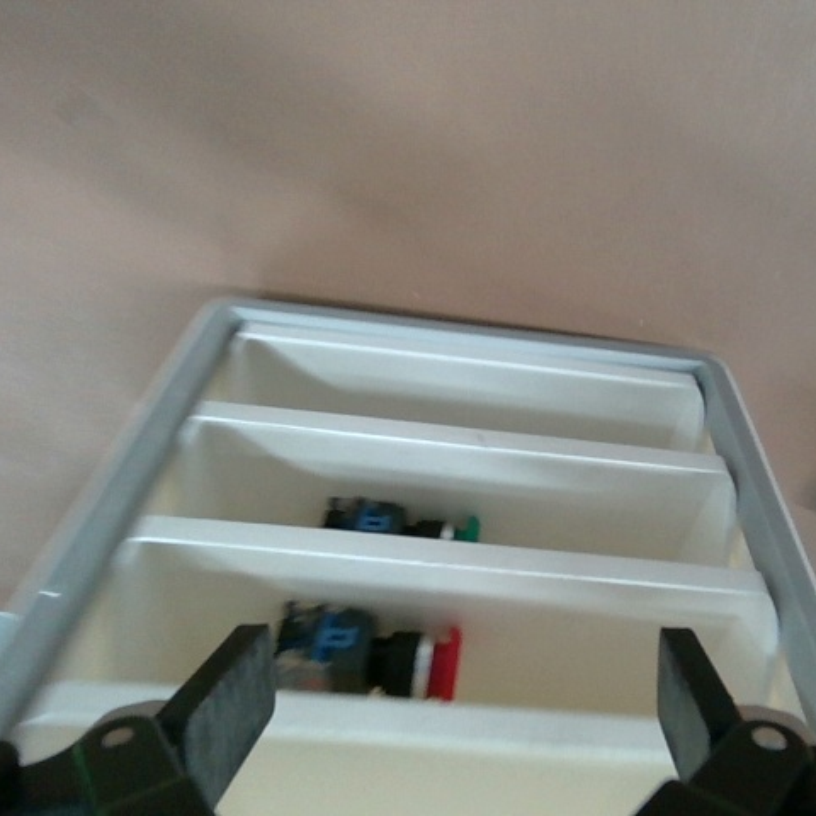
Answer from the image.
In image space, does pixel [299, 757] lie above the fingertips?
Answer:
No.
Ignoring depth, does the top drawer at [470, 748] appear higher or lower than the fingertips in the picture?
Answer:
Lower.
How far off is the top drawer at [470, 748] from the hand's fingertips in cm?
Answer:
6.4 cm.
